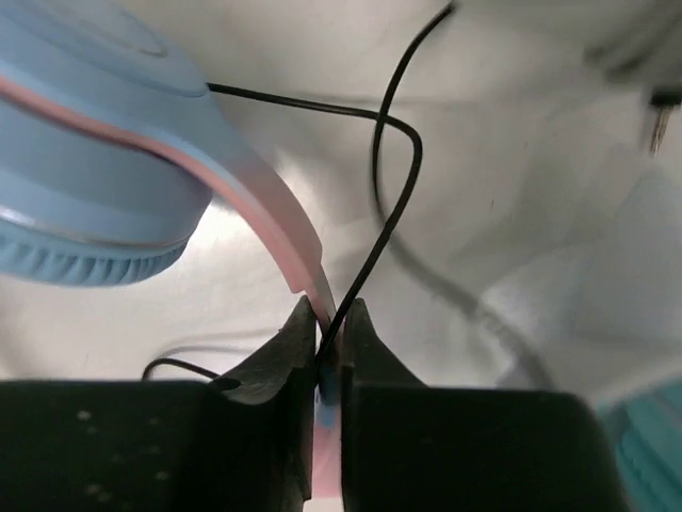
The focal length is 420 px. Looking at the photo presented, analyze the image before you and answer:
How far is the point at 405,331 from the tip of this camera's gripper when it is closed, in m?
0.04

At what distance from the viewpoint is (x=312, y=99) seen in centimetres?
14.5

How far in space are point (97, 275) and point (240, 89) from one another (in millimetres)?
80

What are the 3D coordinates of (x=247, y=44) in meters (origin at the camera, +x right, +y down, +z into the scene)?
(-0.035, -0.071, 0.141)

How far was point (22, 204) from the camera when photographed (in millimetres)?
82

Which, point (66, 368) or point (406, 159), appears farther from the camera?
point (66, 368)

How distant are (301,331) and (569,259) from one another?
110 millimetres

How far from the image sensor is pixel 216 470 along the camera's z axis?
0.121 ft

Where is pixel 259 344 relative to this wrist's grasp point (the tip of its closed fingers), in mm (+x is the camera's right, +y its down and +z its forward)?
(-32, 19, 26)

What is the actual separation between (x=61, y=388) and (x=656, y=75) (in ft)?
0.58

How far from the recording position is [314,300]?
123 millimetres

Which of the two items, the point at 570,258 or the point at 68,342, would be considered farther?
the point at 68,342

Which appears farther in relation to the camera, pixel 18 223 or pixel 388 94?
pixel 388 94

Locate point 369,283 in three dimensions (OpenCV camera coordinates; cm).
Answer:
(0.7, 1.2, 16.5)

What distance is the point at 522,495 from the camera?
0.03 meters

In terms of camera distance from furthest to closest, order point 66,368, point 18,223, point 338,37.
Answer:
point 66,368 > point 338,37 > point 18,223

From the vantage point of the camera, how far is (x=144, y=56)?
0.11 m

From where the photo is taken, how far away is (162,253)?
115 millimetres

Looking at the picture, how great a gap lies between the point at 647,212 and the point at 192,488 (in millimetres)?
171

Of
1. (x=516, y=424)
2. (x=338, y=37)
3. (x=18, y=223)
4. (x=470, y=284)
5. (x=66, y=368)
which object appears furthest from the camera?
(x=66, y=368)

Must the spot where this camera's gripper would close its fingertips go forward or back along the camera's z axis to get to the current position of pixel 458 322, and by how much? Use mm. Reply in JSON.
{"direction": "forward", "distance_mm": 19}

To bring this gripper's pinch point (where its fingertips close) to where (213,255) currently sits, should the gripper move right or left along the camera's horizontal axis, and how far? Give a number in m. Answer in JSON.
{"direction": "left", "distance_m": 0.048}

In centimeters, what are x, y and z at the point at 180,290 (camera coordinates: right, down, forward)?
(-6.9, 1.5, 17.0)

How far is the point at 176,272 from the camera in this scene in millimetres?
167

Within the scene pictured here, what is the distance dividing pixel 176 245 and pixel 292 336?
4.5 cm

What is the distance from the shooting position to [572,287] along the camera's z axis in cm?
16.1

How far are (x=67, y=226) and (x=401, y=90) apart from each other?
0.11 metres
